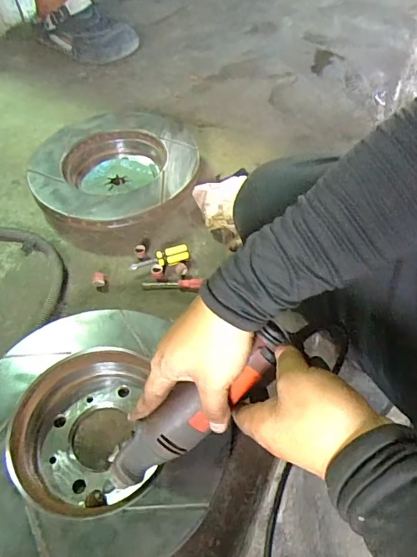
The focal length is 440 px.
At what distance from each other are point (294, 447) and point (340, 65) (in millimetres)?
883

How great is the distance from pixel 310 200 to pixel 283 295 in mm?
69

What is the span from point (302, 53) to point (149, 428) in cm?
89.2

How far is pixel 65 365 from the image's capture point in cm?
45.1

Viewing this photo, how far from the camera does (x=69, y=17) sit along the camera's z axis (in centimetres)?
91.2

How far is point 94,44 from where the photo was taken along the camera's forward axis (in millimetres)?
929

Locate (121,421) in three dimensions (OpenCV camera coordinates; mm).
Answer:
(-92, 151, 463)

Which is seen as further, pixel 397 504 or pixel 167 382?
pixel 167 382

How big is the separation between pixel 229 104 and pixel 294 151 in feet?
0.579

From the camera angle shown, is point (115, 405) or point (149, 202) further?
point (149, 202)

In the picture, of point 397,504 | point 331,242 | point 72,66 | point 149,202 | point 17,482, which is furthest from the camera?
point 72,66

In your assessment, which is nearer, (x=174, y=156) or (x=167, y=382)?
(x=167, y=382)

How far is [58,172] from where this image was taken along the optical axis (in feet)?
2.200

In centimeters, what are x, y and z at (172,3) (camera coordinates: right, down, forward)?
(-9.5, -73.0, 116.0)

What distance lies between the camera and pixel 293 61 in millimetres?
943

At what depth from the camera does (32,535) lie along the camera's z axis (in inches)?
14.04

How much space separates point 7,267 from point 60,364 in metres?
0.220

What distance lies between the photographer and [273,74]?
910mm

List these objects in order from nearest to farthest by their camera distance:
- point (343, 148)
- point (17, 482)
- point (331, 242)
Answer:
point (331, 242) < point (17, 482) < point (343, 148)

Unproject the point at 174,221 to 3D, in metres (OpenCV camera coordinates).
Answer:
(-0.050, -0.084, 0.640)

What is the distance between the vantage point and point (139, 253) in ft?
1.970

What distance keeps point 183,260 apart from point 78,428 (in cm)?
24.6

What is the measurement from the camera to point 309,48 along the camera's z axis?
96.6 centimetres
